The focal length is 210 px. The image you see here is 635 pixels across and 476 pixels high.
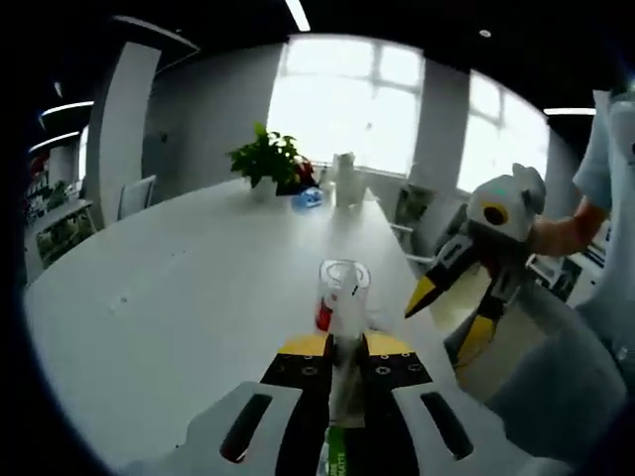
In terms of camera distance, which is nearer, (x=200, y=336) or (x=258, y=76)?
(x=200, y=336)

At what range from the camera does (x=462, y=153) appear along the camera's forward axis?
2060mm

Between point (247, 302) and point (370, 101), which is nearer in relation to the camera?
point (247, 302)

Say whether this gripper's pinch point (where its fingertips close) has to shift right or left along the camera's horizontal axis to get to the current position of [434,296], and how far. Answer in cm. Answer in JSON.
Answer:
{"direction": "right", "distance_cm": 10.5}

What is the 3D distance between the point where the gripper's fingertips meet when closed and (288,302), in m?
0.245

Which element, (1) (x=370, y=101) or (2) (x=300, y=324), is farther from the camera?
(1) (x=370, y=101)

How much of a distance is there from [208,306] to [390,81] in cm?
261.8

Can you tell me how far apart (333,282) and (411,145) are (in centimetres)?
244.6

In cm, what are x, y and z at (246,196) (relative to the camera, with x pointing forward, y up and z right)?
(101.0, 24.8, -48.0)

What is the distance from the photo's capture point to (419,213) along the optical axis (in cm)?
212.9

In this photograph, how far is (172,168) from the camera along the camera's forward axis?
2006 mm

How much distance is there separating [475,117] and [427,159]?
96.7cm

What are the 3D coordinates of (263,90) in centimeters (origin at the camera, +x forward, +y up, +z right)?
(180.4, 173.8, -84.8)

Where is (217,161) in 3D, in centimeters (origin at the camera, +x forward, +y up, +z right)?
(208.1, 99.6, -144.4)

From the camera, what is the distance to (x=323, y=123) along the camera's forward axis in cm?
204.4

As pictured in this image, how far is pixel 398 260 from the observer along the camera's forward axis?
1.833 ft

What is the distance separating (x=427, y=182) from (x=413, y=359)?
246.7 centimetres

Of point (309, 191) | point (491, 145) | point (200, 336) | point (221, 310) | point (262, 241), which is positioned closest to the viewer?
point (200, 336)

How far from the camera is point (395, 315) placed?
0.351 m

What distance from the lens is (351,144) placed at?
2153 millimetres

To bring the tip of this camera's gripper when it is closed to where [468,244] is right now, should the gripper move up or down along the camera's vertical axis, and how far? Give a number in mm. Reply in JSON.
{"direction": "up", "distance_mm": 50}

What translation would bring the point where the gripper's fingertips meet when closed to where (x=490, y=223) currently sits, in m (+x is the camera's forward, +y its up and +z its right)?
(0.045, 0.071, 0.154)

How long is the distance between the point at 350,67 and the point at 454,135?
144.7 centimetres

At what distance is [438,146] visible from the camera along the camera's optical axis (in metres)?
2.047

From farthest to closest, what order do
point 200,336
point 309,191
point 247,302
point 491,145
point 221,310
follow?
point 491,145
point 309,191
point 247,302
point 221,310
point 200,336

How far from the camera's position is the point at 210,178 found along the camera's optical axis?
2.158 m

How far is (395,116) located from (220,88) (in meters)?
2.120
